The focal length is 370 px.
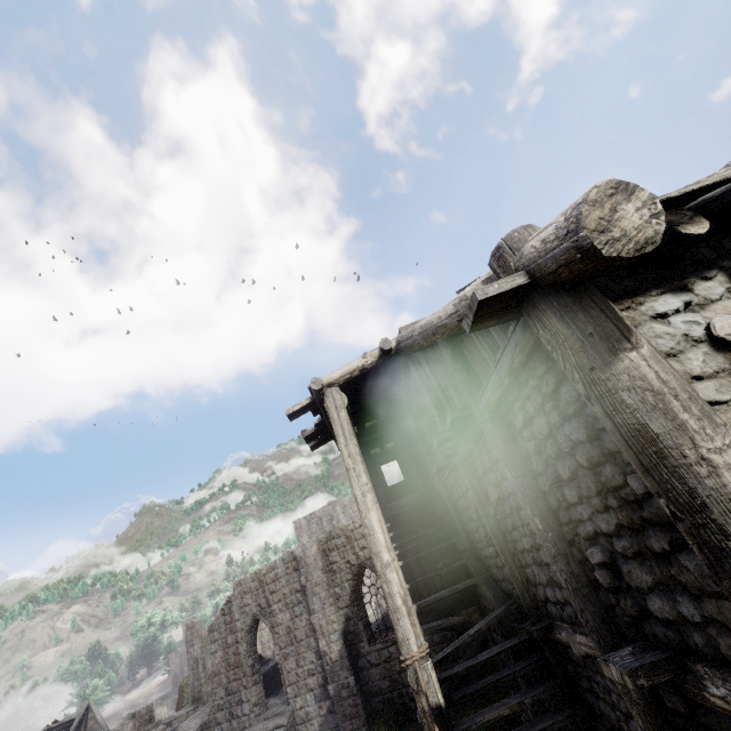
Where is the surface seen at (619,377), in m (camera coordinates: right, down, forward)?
(1.73, 0.08, 2.49)

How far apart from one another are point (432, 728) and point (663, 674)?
4.14 metres

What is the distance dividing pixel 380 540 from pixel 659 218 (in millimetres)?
6165

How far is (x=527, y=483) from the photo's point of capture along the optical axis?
4.45 metres

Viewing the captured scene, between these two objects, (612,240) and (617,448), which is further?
(617,448)

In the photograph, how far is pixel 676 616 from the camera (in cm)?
279

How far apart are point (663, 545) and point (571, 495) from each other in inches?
38.3

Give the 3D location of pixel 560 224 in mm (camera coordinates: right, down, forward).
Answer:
(1366, -990, 2564)

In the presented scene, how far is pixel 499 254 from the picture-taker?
11.1 feet

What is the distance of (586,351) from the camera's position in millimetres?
2672

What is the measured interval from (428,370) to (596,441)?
4.39 m

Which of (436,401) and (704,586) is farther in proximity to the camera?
(436,401)

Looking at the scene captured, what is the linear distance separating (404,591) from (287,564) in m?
14.8

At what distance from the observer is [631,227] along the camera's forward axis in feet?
7.64

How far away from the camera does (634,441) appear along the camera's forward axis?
241 centimetres

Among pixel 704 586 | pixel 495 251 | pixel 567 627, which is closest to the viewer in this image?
pixel 704 586

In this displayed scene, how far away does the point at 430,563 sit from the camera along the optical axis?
412 inches

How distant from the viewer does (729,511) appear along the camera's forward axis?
6.58 feet

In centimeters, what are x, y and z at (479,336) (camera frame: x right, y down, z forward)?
(148, -38, 477)

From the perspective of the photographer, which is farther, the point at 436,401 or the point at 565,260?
the point at 436,401

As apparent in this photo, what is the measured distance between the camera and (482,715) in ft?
17.8

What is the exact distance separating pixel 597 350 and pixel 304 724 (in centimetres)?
2125

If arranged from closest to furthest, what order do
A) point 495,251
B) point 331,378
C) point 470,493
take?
point 495,251 < point 470,493 < point 331,378
